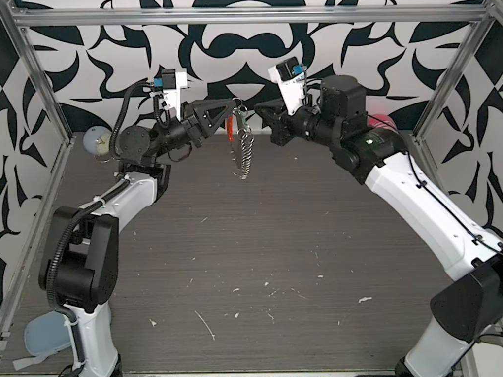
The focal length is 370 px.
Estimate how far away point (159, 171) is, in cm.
72.8
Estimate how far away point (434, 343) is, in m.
0.584
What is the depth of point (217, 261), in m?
0.954
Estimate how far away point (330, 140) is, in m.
0.593
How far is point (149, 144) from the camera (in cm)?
65.0
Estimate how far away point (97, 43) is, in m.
1.036
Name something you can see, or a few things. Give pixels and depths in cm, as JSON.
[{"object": "aluminium frame", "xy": [20, 18], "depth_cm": 95.6}]
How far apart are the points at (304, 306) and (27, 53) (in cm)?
98.3
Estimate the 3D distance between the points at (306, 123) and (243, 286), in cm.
45.6
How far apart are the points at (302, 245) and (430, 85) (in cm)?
65.5
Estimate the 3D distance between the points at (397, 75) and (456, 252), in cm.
80.1
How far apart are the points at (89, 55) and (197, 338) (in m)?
0.810
